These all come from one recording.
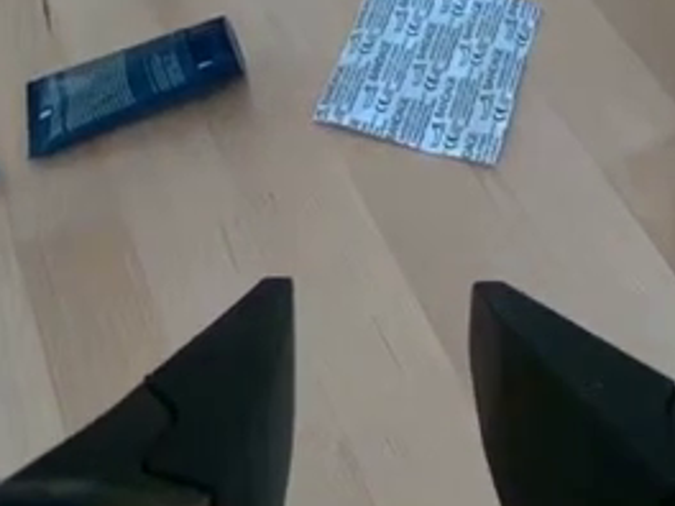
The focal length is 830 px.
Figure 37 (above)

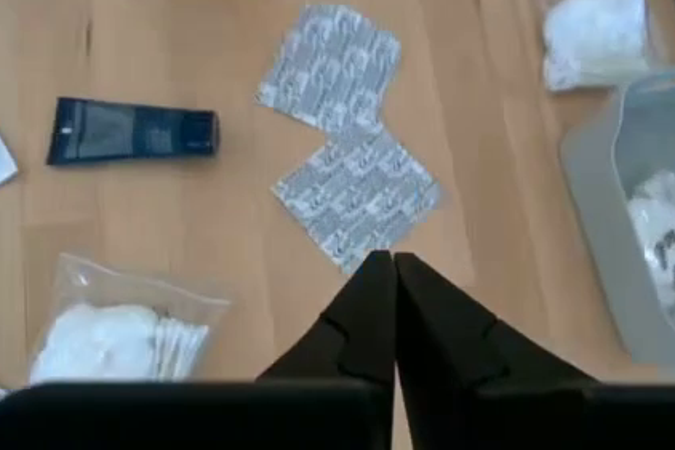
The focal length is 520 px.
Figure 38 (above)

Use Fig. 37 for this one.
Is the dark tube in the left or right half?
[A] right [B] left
[B] left
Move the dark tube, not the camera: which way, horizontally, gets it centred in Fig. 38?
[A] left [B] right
[B] right
